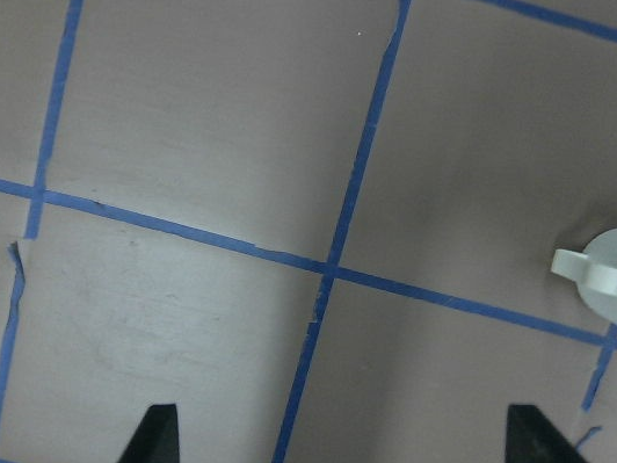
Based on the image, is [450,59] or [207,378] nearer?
[450,59]

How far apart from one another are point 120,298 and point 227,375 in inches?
4.29

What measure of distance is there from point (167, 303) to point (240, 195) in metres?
0.11

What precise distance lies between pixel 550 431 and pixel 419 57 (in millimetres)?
340

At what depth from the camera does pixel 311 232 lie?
433 mm

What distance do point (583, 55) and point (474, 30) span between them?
3.44 inches

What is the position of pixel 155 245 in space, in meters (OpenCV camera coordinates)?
(-0.123, 0.011, 0.431)

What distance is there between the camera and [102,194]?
16.69 inches

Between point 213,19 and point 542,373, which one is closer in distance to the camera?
point 213,19

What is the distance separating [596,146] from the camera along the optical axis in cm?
42.9

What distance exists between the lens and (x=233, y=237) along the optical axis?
43.2cm

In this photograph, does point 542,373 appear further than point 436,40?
Yes

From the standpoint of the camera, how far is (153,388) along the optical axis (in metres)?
0.45

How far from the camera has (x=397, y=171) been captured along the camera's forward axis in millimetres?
427

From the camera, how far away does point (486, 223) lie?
1.429ft

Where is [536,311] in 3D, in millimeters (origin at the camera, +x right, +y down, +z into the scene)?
(187, 66, 448)

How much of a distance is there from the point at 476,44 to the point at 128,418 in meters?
0.41

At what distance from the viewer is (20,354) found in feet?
1.45

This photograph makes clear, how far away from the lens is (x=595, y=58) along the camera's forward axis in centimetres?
41.9

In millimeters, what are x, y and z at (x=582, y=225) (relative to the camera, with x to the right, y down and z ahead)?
(221, -5, 438)

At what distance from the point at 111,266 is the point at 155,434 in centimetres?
33.0
